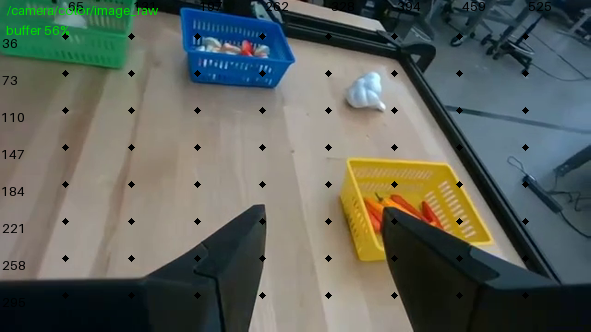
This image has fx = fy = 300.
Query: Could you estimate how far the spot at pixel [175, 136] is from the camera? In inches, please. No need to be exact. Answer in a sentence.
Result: The camera is 14 inches from the spot at pixel [175, 136].
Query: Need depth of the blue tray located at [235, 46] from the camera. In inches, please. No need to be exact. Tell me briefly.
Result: Somewhere near 19 inches.
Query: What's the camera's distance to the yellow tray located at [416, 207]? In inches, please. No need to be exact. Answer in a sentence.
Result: It's roughly 16 inches from the lens.
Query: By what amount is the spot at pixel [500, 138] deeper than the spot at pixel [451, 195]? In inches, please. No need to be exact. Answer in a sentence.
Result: It's 75 inches deeper.
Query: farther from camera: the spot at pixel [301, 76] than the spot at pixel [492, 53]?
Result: no
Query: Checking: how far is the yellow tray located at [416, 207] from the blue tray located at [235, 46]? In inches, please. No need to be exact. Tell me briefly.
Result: ~14 inches
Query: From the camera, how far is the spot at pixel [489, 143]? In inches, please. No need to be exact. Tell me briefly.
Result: Approximately 87 inches.
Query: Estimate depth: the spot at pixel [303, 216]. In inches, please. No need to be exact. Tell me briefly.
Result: Roughly 13 inches.
